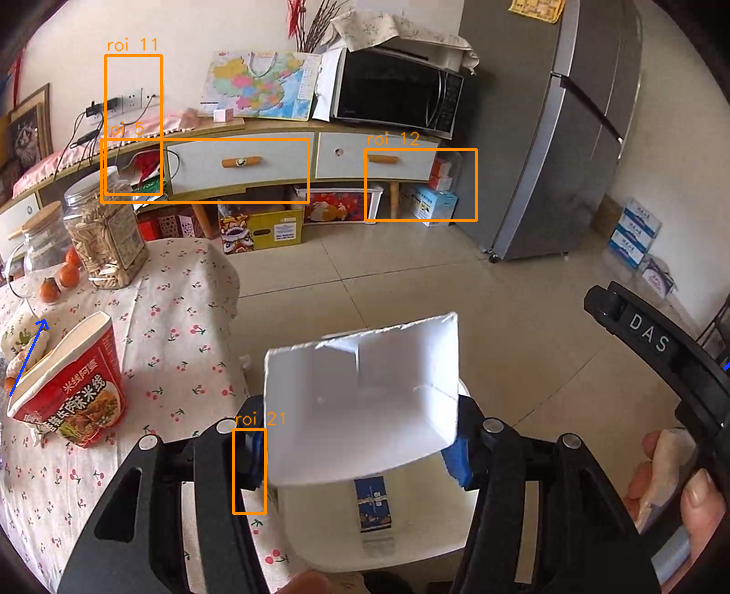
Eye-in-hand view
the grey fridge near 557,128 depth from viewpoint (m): 0.620
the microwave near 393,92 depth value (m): 0.701
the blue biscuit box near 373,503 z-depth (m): 0.360
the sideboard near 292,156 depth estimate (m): 0.786
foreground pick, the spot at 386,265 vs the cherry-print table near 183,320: cherry-print table near 183,320
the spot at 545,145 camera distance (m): 0.678
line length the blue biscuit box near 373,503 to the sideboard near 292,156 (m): 0.915
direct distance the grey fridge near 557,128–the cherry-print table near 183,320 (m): 1.093
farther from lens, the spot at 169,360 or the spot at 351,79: spot at 351,79
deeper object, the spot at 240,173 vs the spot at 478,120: spot at 478,120
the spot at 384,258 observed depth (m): 0.955
